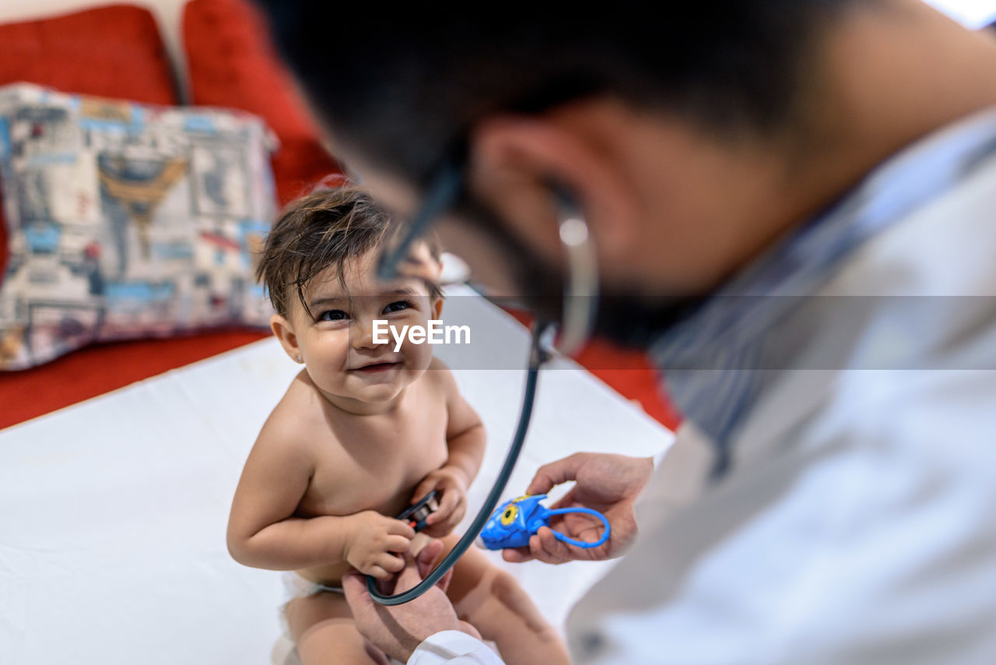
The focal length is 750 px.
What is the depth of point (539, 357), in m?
0.385
